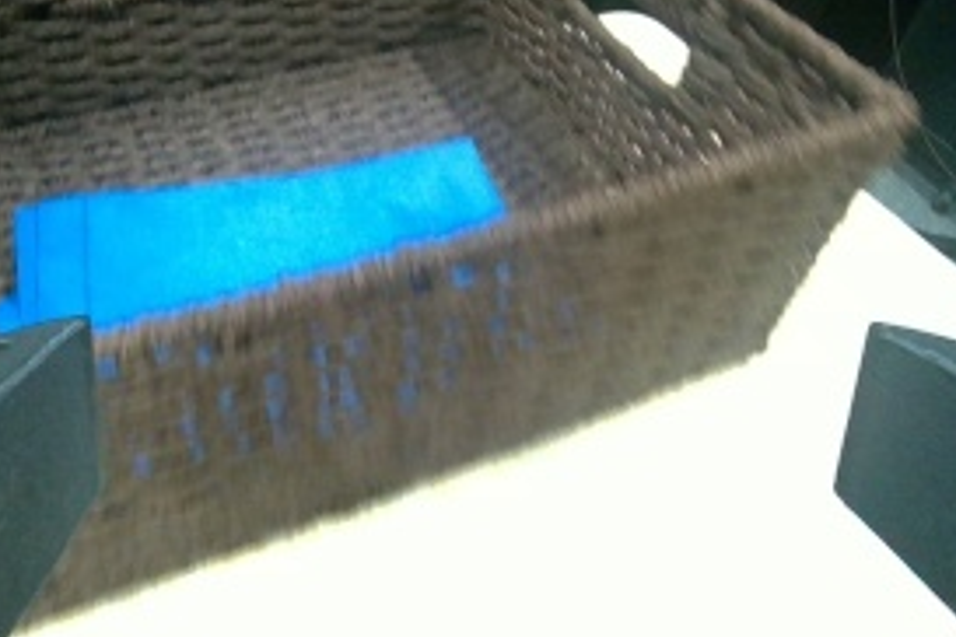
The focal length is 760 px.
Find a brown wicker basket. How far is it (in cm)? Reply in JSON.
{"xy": [698, 194], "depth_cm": 21.1}
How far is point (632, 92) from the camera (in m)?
0.346
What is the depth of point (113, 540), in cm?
22.3
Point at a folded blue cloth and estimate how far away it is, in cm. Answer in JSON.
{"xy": [253, 236], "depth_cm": 33.3}
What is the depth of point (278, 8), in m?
0.404
